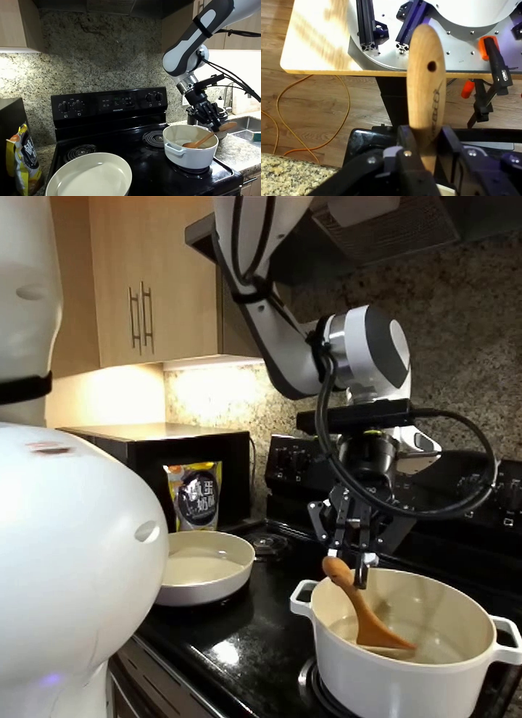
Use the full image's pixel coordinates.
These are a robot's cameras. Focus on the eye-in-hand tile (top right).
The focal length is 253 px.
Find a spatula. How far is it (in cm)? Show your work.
Location: (425, 93)
Endpoints: (407, 98), (445, 98)
Apparent size = 445 - 407 = 38 px
True size ≈ 2.3 cm
Distance = focal length × true size / apparent size = 253 × 2.3 / 38 = 15.3 cm
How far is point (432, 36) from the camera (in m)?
0.14
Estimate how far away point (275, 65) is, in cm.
159.2
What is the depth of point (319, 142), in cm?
139.2
